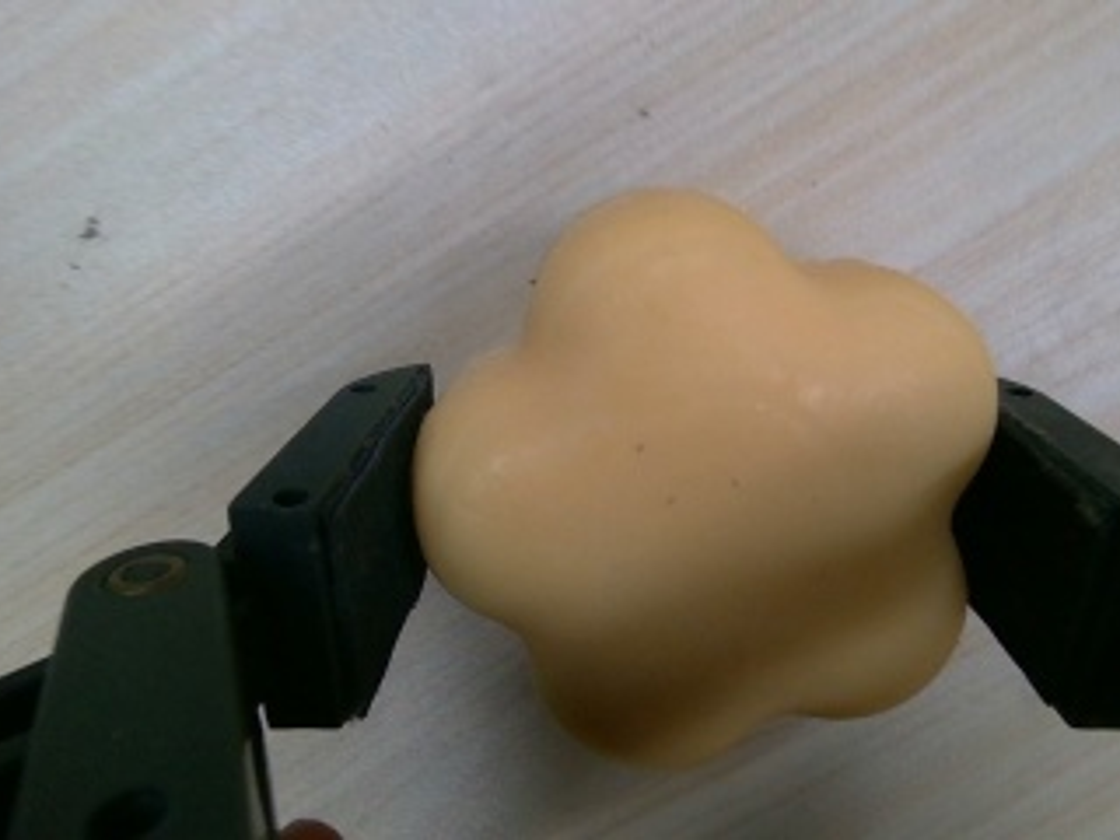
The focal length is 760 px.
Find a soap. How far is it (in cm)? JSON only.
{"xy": [698, 460], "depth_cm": 7.4}
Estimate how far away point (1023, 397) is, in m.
0.090
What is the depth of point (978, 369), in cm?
8.1
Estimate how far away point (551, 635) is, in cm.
7.9
